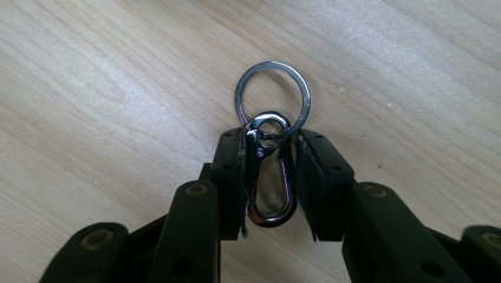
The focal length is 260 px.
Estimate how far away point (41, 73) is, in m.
0.107
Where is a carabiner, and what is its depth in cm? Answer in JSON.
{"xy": [266, 219], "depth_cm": 10.6}
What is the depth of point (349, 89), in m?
0.102
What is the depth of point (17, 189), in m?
0.118
